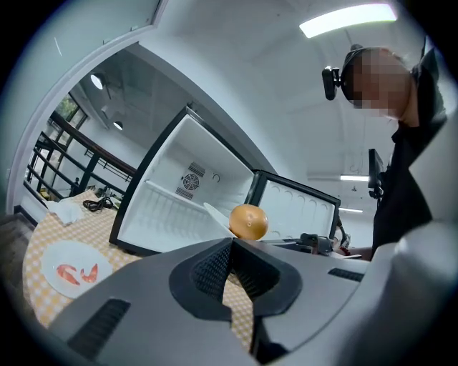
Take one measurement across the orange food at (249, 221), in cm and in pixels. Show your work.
Real span ≈ 7.8 cm
Opposite edges: (229, 221), (268, 221)
Span in pixels = 268 - 229 = 39 px
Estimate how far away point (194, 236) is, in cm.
52.7
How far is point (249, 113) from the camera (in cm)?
167.4
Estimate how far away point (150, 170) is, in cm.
26.8
